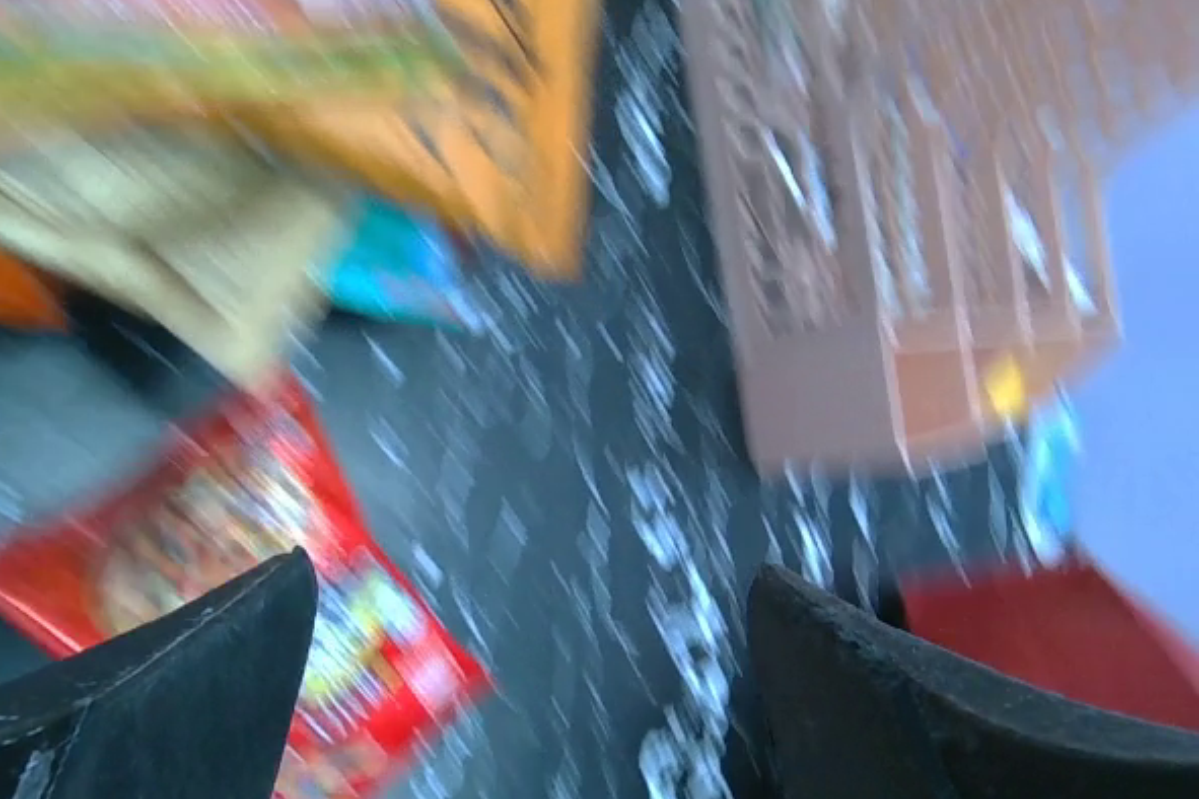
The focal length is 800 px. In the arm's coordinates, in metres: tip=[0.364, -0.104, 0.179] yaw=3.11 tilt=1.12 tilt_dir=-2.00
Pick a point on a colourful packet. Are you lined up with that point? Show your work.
Colourful packet: pixel (398, 272)
Going straight down, the gripper lands at: (244, 566)
Offset right in the image ≈ 0.037 m
Offset up in the image ≈ 0.103 m
Image right, in the arm's axes = (cos(yaw), sin(yaw)) = (cos(3.11), sin(3.11)) = (-1.000, 0.032)
Image up, in the arm's axes = (-sin(yaw), cos(yaw)) = (-0.032, -1.000)
Move = offset right × image right + offset up × image up = 0.037 × (-1.000, 0.032) + 0.103 × (-0.032, -1.000) = (-0.040, -0.102) m
New position = tip + move = (0.364, -0.104) + (-0.040, -0.102) = (0.324, -0.206) m
Distance to move = √((-0.040)² + (-0.102)²) = 0.110 m
Lined up (within 0.02 m)? 0.110 ≥ 0.02, so no
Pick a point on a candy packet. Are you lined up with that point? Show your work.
Candy packet: pixel (250, 485)
Going straight down, the gripper lands at: (244, 566)
Offset right in the image ≈ -0.009 m
Offset up in the image ≈ 0.026 m
Image right, in the arm's axes = (cos(yaw), sin(yaw)) = (cos(3.11), sin(3.11)) = (-1.000, 0.032)
Image up, in the arm's axes = (-sin(yaw), cos(yaw)) = (-0.032, -1.000)
Move = offset right × image right + offset up × image up = -0.009 × (-1.000, 0.032) + 0.026 × (-0.032, -1.000) = (0.008, -0.026) m
New position = tip + move = (0.364, -0.104) + (0.008, -0.026) = (0.372, -0.130) m
Distance to move = √(0.008² + (-0.026)²) = 0.027 m
Lined up (within 0.02 m)? 0.027 ≥ 0.02, so no
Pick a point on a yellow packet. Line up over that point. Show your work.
Yellow packet: pixel (489, 151)
Going straight down, the gripper lands at: (244, 566)
Offset right in the image ≈ 0.039 m
Offset up in the image ≈ 0.126 m
Image right, in the arm's axes = (cos(yaw), sin(yaw)) = (cos(3.11), sin(3.11)) = (-1.000, 0.032)
Image up, in the arm's axes = (-sin(yaw), cos(yaw)) = (-0.032, -1.000)
Move = offset right × image right + offset up × image up = 0.039 × (-1.000, 0.032) + 0.126 × (-0.032, -1.000) = (-0.043, -0.125) m
New position = tip + move = (0.364, -0.104) + (-0.043, -0.125) = (0.321, -0.229) m
Distance to move = √((-0.043)² + (-0.125)²) = 0.132 m
Lined up before moving (within 0.02 m)? 0.132 ≥ 0.02, so no
